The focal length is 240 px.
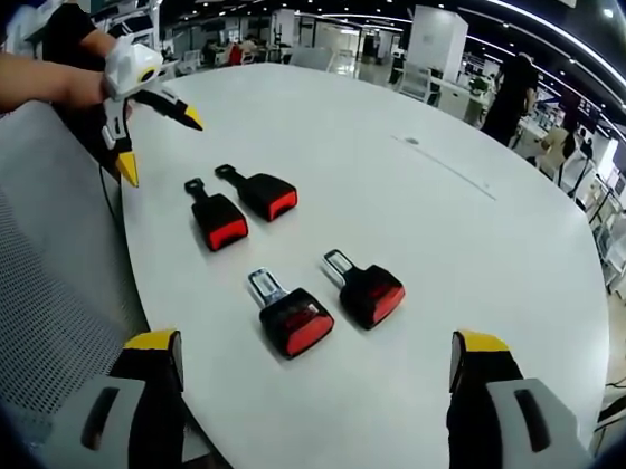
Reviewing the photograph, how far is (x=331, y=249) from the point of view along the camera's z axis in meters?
0.269

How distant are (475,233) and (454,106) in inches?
139.77

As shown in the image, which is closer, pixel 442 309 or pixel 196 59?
pixel 442 309

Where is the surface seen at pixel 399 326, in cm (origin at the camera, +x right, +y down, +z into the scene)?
(8.5, 9.0, 20.8)

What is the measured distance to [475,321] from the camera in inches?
8.46

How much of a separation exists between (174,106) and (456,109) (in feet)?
12.402

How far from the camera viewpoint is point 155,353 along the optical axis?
7.2 cm

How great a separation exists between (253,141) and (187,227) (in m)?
0.261

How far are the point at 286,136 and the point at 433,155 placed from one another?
367 millimetres

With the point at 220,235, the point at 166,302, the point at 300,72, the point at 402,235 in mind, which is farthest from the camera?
the point at 300,72

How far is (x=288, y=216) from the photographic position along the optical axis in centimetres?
30.1

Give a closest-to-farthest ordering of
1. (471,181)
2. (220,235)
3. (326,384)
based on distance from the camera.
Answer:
(326,384) < (220,235) < (471,181)

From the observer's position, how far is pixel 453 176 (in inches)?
18.16

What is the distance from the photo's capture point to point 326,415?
14.5 centimetres

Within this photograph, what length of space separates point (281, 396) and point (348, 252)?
169mm

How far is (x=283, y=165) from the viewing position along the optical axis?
39.0cm

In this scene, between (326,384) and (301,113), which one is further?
(301,113)

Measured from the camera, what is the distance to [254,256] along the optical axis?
0.251 m

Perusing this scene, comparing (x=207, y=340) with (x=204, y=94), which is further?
(x=204, y=94)

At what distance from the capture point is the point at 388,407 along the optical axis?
15.2 cm

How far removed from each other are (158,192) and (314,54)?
2.435 meters

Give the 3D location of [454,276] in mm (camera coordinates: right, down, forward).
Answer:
(179, 53, 258)

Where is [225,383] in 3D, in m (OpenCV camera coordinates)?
(-0.070, 0.121, 0.154)
